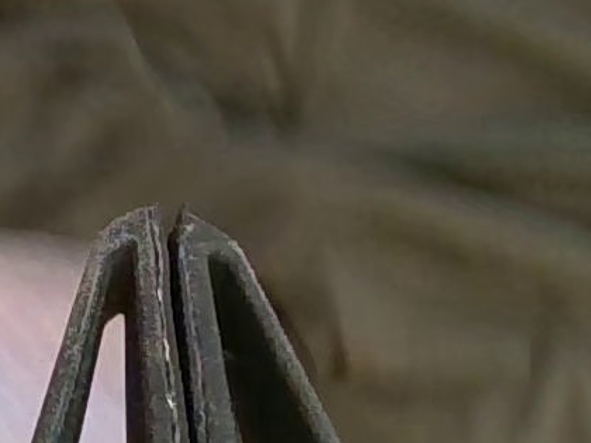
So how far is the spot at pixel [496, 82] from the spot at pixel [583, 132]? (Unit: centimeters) 3.9 cm
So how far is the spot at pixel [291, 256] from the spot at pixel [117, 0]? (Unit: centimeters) 9.3 cm
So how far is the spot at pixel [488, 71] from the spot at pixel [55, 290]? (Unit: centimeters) 17.2 cm
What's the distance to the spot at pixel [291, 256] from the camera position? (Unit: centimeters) 28.6 cm
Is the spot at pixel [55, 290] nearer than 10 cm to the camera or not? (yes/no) no
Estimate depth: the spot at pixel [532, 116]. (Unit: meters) 0.349 m
